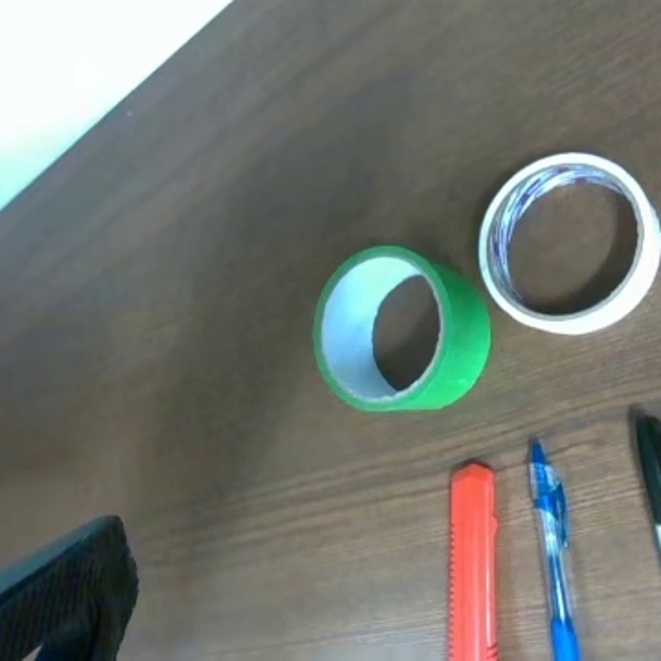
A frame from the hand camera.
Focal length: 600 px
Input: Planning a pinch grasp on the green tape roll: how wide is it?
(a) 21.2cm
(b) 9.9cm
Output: b
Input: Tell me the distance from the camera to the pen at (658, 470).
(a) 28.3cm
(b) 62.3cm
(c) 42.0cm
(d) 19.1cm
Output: a
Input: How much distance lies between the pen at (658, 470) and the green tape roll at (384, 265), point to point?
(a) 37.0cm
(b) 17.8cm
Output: b
